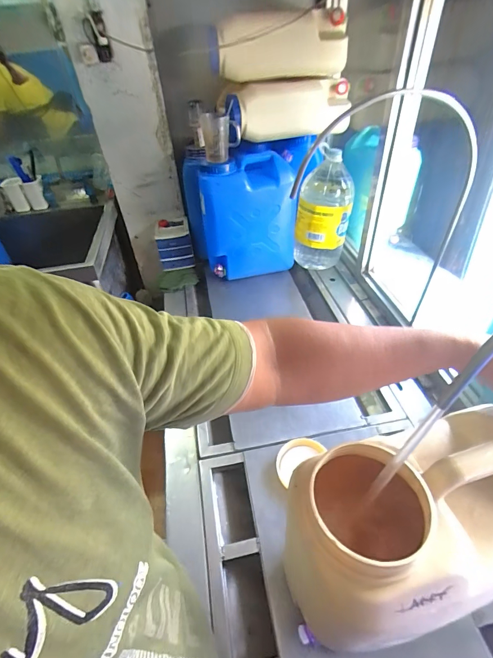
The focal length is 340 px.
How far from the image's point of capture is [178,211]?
1.361m

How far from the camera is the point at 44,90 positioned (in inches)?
78.43

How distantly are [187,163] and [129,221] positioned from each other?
0.362m

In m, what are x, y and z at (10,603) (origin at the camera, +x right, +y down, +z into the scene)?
(-0.113, 0.131, 0.162)

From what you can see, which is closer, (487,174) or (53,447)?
(53,447)

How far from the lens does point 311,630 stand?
0.488m

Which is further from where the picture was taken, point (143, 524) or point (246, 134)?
point (246, 134)

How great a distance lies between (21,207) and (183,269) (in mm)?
672

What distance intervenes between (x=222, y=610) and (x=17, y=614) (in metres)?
0.576

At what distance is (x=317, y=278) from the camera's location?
1.324 m

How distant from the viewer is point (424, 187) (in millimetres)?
1260

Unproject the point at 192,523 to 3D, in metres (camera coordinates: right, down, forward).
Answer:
(-0.111, 0.402, 0.703)

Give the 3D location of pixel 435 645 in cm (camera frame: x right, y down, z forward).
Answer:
(30.6, 51.3, 55.0)

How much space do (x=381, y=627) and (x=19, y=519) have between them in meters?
0.325

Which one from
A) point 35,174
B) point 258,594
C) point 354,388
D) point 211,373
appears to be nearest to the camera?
point 211,373

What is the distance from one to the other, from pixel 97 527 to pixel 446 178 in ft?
4.732

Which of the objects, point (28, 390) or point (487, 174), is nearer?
point (28, 390)

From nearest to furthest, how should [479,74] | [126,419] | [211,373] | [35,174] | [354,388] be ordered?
[126,419], [211,373], [354,388], [479,74], [35,174]

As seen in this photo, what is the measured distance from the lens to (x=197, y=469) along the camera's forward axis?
0.784m

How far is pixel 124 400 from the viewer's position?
0.734ft

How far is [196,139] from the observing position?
118.7 cm

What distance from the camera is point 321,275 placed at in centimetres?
131.9

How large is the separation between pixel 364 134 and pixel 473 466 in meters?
1.311
